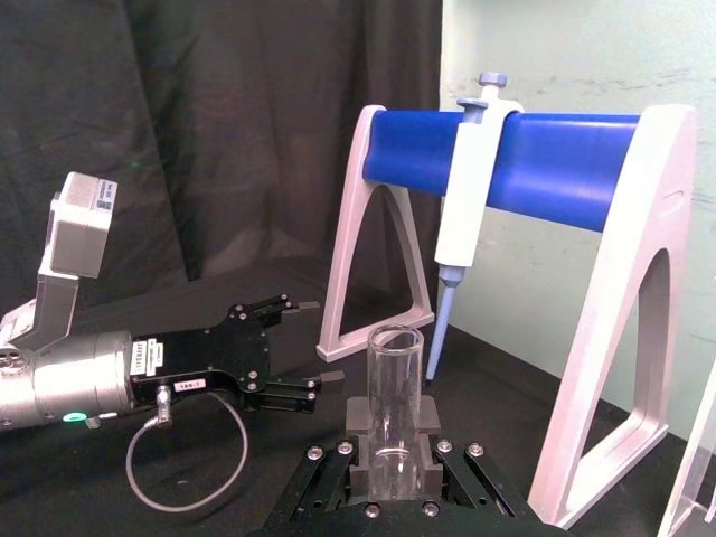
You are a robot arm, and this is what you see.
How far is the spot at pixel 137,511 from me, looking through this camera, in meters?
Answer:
0.334 m.
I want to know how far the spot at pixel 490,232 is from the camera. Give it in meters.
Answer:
0.861 m.
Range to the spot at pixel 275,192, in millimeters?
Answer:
798 mm.
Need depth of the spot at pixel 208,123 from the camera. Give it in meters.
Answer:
0.695 m.
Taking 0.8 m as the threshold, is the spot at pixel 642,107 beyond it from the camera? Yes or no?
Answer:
No.
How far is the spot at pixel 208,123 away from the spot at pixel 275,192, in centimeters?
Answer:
16.4 cm.
